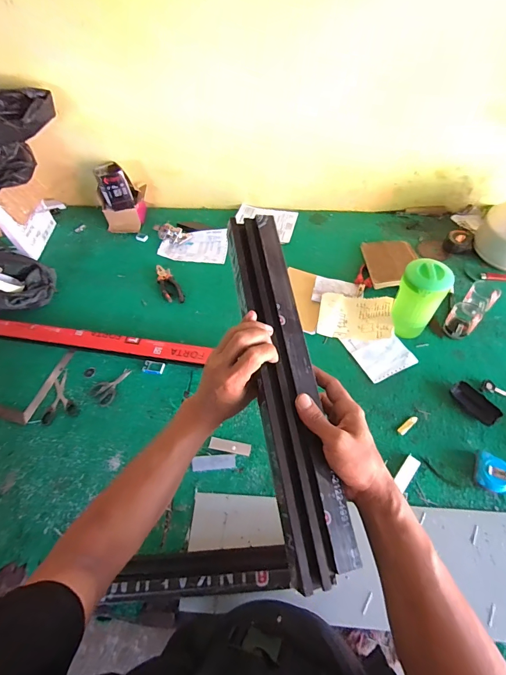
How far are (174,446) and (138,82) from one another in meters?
1.098

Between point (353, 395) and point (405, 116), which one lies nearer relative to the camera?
point (353, 395)

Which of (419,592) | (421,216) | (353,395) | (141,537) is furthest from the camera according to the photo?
(421,216)

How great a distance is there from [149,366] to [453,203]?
114.2cm

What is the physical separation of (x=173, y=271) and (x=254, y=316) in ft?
2.563

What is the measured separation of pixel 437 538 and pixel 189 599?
1.610 ft

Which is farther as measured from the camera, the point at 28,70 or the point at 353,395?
the point at 28,70

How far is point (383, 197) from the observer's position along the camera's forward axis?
1.200m

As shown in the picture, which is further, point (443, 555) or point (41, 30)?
point (41, 30)

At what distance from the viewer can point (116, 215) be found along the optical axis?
4.014 feet

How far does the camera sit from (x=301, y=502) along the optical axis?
35.9 centimetres

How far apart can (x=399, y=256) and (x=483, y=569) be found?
80.2 cm

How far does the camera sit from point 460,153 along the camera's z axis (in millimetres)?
1054

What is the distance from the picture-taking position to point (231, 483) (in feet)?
2.474

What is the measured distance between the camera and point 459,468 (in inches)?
29.14

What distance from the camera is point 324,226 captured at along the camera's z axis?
1.218 meters

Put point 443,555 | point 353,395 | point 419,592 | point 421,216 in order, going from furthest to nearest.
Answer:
point 421,216
point 353,395
point 443,555
point 419,592

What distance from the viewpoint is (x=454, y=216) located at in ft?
3.942

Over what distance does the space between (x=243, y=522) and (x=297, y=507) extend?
408 millimetres

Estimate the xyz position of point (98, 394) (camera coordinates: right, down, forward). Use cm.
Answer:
(-39.5, 14.7, 87.8)

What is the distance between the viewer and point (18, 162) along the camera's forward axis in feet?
3.406

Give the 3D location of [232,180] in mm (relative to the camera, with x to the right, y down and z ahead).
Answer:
(-75, -584, 1278)

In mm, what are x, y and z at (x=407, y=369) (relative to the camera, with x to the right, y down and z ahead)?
(394, 82, 876)
